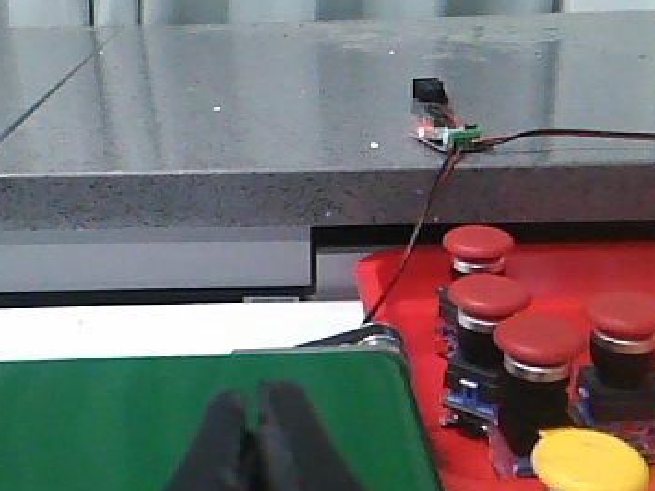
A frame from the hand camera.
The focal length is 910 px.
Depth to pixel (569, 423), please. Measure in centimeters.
41.3 centimeters
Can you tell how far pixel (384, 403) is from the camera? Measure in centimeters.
37.1 centimeters
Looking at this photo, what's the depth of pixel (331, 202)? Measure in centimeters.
57.6 centimeters
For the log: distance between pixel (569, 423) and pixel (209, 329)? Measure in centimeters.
24.3 centimeters
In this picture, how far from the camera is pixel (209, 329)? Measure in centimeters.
57.5 centimeters
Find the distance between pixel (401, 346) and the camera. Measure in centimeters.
41.8 centimeters
